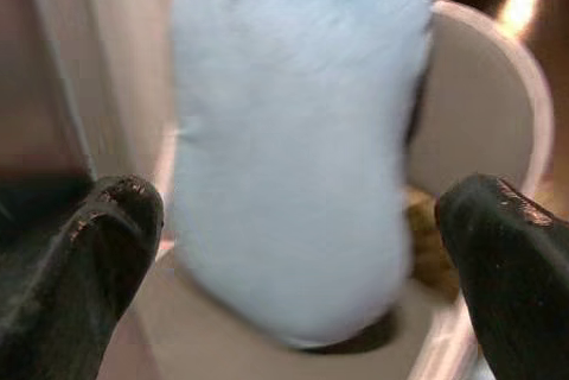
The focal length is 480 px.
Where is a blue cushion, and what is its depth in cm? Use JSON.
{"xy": [298, 113], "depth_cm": 43.9}
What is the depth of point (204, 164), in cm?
50.7
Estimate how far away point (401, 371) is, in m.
0.500
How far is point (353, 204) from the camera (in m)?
0.435
